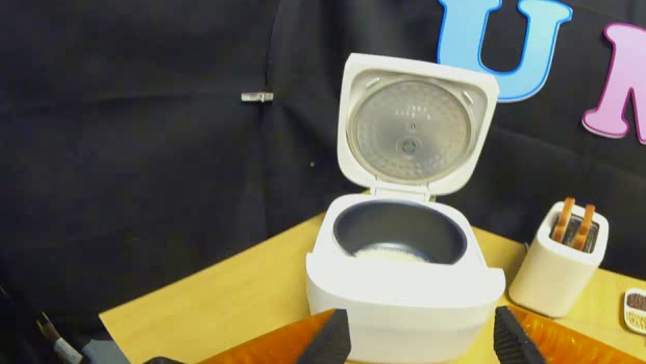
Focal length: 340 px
Out of the spot at (480, 39) and the spot at (174, 48), which one is the farther away? Reply in plain English. -> The farther one is the spot at (174, 48).
camera to the spot at (536, 246) distance pls
Reply in plain English. -> Roughly 0.449 m from the viewpoint.
How far away does the spot at (259, 207) sit from the point where this was shot? Reply in plain English. -> I'd say 1.155 m.
In this picture, how far from the camera is the spot at (508, 324)? Reply in plain English. -> I'd estimate 0.114 m.
the spot at (449, 179) vs the spot at (476, 94), which is further away
Reply in plain English. -> The spot at (449, 179) is farther.
How far does the spot at (449, 179) sit from the spot at (480, 39)? Reply in plain English. -> They're about 0.424 m apart.
Let me check the distance from the spot at (536, 246) to the spot at (259, 207). Reply in plain English. -> Roughly 0.901 m.
